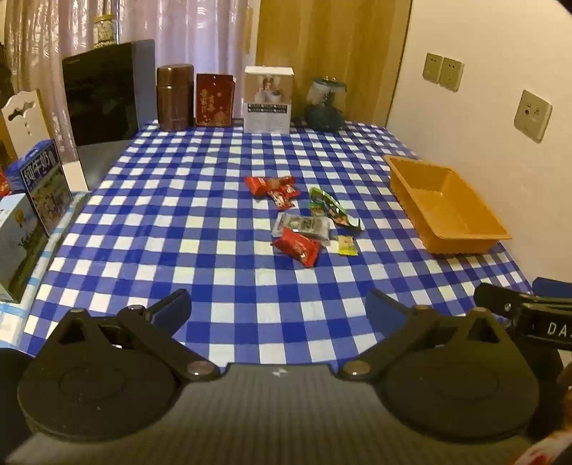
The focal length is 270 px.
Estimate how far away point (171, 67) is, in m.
0.60
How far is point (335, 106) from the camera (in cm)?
73.8
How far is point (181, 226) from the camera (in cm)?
40.3
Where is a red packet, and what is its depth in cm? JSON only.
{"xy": [295, 244], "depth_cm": 36.3}
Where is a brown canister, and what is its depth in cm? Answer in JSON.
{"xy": [175, 79], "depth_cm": 61.0}
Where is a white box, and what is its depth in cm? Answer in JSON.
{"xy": [269, 86], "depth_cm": 63.8}
